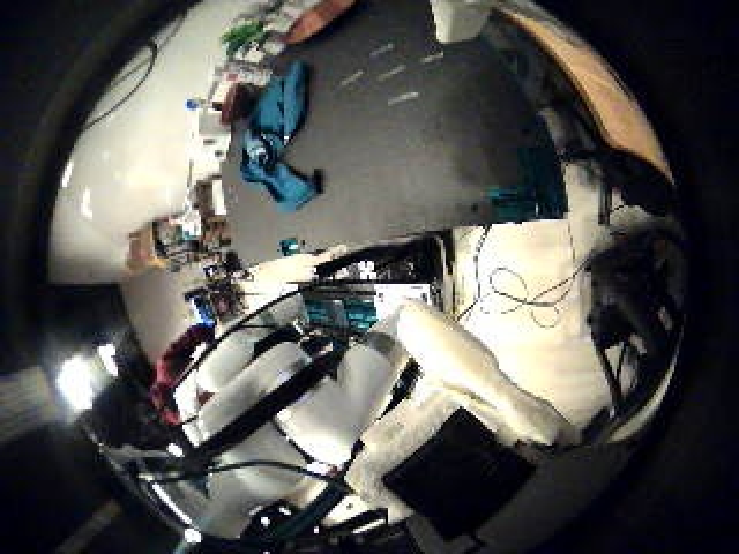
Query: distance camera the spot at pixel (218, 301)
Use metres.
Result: Its depth is about 3.433 metres.
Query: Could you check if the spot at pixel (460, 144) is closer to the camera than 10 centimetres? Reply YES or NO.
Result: NO.
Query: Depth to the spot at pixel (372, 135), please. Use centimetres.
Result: About 23.6 centimetres from the camera.
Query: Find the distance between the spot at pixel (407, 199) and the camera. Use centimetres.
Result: Maybe 24.5 centimetres.
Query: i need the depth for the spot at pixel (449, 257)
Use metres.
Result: Maybe 0.988 metres.
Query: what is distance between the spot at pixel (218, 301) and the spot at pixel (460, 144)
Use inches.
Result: Around 199.6 inches, point to point.
